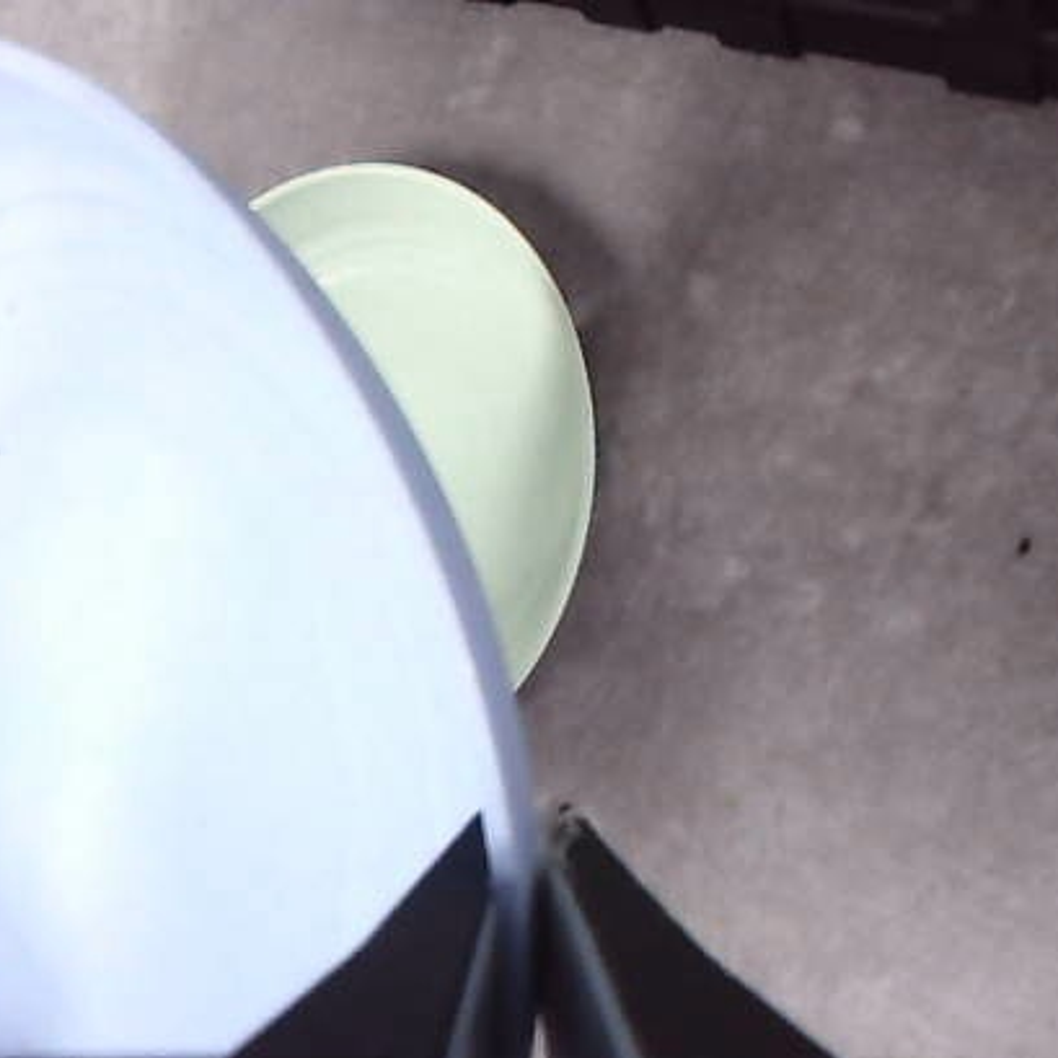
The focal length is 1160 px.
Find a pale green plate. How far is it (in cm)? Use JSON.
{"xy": [441, 285], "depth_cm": 37.6}
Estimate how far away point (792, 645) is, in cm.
32.2
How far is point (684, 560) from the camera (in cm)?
33.9
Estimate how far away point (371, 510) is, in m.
0.142
